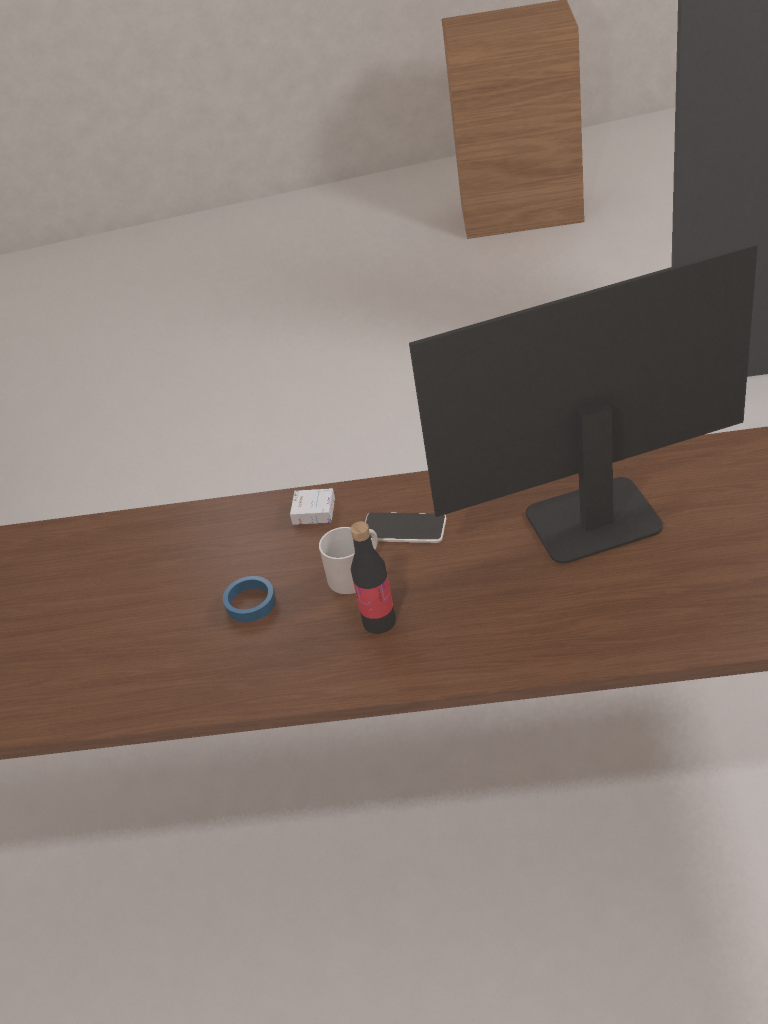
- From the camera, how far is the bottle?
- 2.01 meters
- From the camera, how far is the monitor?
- 2.03 meters
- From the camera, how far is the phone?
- 2.28 meters
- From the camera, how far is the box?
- 2.33 meters
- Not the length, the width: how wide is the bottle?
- 0.06 meters
